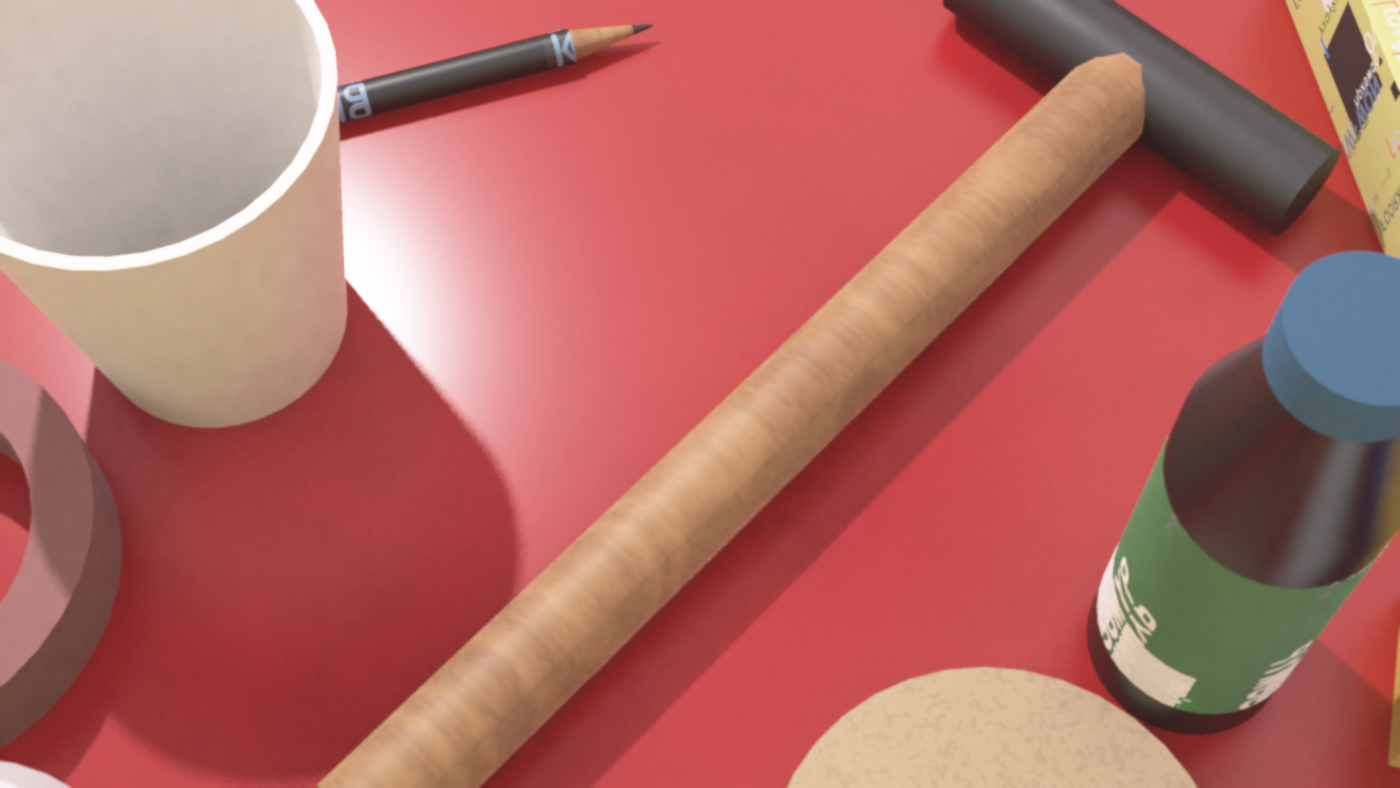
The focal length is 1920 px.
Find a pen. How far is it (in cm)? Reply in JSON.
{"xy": [475, 70], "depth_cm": 51.6}
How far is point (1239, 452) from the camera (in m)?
0.343
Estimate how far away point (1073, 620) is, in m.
0.449
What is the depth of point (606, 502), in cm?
46.4
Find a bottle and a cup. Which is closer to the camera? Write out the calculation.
Bottle: at (1259, 507), depth ≈ 34.4 cm
Cup: at (169, 168), depth ≈ 48.1 cm
Depths: 34.4 < 48.1
Closer to the camera: bottle
